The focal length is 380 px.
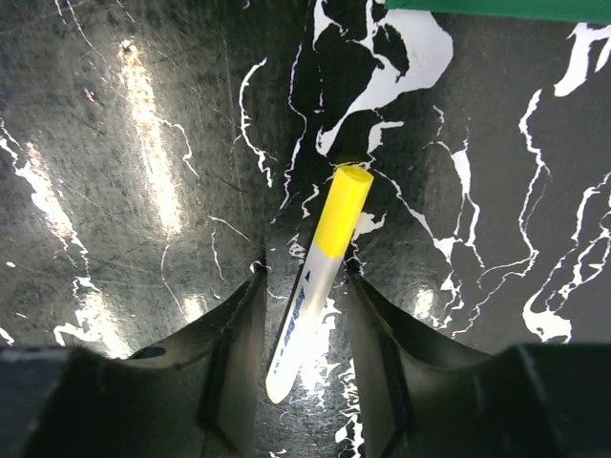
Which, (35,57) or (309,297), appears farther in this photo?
(309,297)

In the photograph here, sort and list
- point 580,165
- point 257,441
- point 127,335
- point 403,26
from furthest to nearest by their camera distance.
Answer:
point 257,441 → point 127,335 → point 580,165 → point 403,26

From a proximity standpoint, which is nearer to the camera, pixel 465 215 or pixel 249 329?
pixel 249 329

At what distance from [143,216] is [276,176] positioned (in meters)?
0.051

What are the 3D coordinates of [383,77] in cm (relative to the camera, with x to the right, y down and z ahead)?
(2.2, -4.6, 11.0)

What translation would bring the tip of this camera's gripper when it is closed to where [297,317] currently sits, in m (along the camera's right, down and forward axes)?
(-0.003, 0.015, 0.002)

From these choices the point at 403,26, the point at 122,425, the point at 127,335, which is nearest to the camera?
the point at 122,425

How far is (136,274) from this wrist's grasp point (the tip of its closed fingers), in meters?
0.068

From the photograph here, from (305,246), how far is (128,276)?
0.074 m

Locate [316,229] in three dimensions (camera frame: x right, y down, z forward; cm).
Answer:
(0.3, -0.1, 13.9)

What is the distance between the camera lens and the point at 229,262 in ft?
0.484

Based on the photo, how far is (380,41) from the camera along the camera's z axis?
0.343 ft

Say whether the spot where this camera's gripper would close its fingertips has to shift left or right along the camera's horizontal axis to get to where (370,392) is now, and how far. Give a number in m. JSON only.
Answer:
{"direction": "right", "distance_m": 0.017}

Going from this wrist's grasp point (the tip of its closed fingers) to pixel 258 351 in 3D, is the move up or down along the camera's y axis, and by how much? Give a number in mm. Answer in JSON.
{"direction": "down", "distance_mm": 19}

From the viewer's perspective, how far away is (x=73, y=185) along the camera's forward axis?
129 millimetres

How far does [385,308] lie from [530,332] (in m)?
0.107

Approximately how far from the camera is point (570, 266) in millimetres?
149

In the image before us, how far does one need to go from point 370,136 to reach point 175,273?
3.65 inches

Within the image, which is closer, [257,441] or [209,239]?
[209,239]

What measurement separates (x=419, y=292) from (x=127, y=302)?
0.408ft

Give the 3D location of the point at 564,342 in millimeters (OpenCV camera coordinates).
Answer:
(120, 51, 173)

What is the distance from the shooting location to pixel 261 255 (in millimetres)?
145

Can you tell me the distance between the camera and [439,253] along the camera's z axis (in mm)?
145

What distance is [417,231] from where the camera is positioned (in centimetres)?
14.0

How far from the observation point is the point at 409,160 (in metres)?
0.124

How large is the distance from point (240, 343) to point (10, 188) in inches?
4.11

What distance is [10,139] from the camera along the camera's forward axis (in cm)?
12.0
